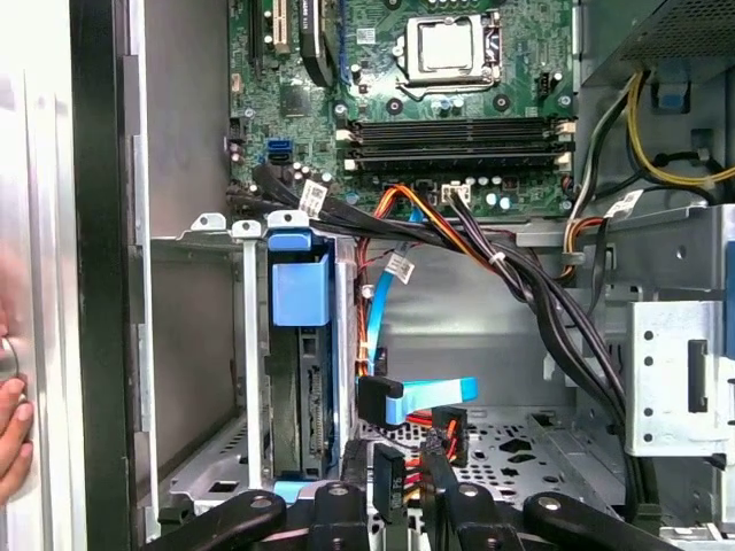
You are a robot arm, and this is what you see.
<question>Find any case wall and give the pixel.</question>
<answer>(x=98, y=288)</answer>
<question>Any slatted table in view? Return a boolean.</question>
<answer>false</answer>
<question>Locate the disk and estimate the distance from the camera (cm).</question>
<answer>(x=301, y=396), 19 cm</answer>
